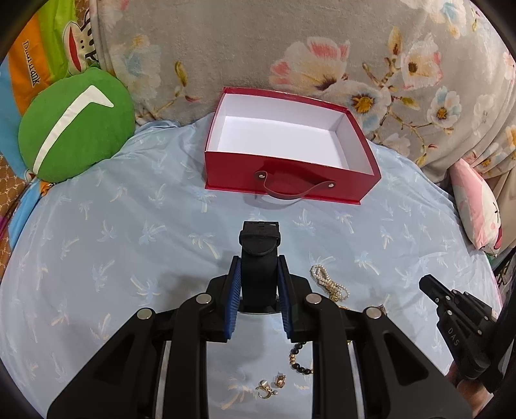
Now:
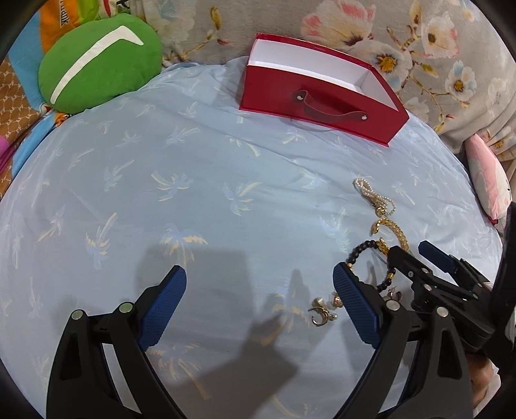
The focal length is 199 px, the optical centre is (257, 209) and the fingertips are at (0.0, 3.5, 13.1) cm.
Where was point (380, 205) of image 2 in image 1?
[334, 293]
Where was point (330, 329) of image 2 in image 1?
[273, 400]
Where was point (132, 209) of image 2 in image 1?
[121, 311]
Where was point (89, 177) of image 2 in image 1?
[81, 273]
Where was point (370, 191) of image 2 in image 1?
[325, 280]
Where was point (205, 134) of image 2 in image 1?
[171, 233]
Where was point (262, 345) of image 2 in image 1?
[222, 409]
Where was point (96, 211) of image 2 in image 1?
[93, 308]
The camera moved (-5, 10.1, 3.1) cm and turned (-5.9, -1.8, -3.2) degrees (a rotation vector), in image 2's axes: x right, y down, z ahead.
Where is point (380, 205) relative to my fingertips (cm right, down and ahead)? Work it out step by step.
Match in image 1: (334, 293)
Lens distortion: too large to triangulate
Estimated depth ≈ 22.3 cm
Right of the camera ≈ 15.9 cm
Down from the camera ≈ -0.5 cm
Offset = (right, down, depth) − fingertips = (15.9, -0.5, 22.3) − (0.0, 3.5, 13.1) = (15.9, -4.0, 9.2) cm
Is that point where the fingertips would close? no
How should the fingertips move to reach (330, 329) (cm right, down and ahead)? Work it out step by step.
Match in image 1: (273, 400)
Lens distortion: too large to triangulate
Estimated depth ≈ 13.6 cm
Right of the camera ≈ 6.0 cm
Down from the camera ≈ 10.0 cm
Offset = (right, down, depth) − fingertips = (6.0, 10.0, 13.6) − (0.0, 3.5, 13.1) = (6.0, 6.5, 0.5) cm
Is that point where the fingertips would close? no
